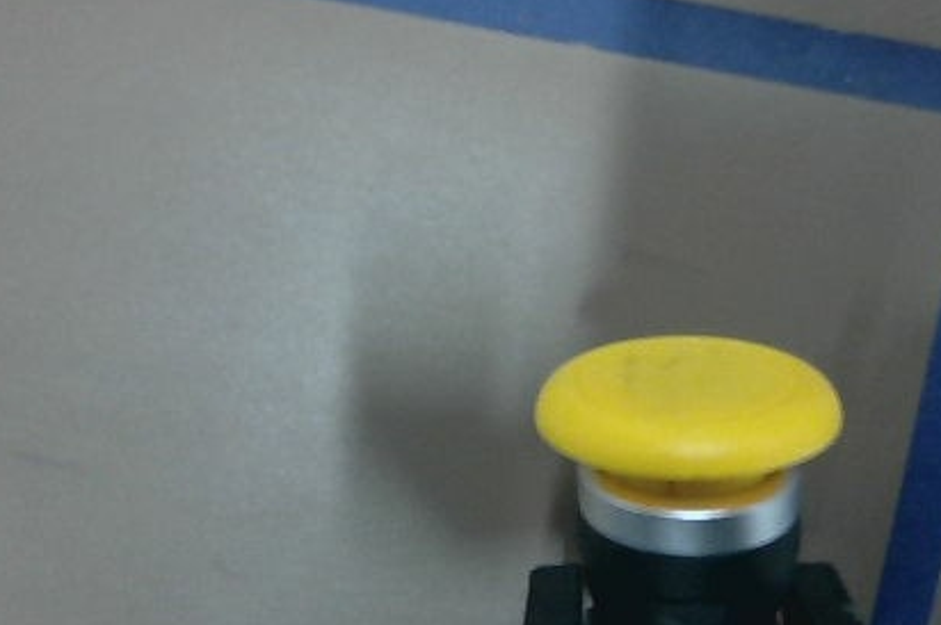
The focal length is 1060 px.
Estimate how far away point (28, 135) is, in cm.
16.6
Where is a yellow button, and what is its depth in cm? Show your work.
Pixel: (649, 407)
Endpoints: (537, 408), (839, 408)
Apparent span = 839 − 537 = 302 px
Actual span ≈ 4.1 cm
Depth = focal length × actual span / apparent span = 1060 × 4.1 / 302 = 14.4 cm
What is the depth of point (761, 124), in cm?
17.0
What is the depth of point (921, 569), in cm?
17.8
